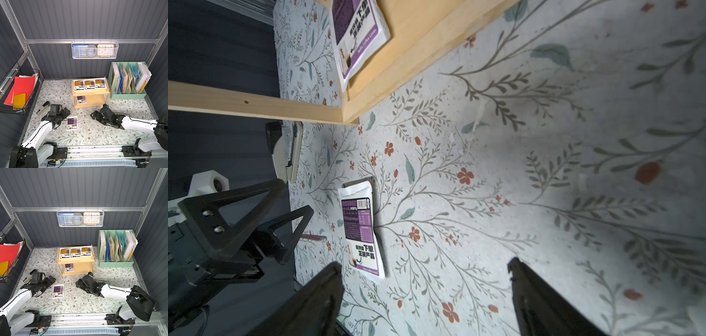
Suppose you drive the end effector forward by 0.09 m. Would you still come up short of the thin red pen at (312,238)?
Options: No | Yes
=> Yes
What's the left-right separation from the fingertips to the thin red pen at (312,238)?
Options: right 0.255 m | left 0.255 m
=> left 0.255 m
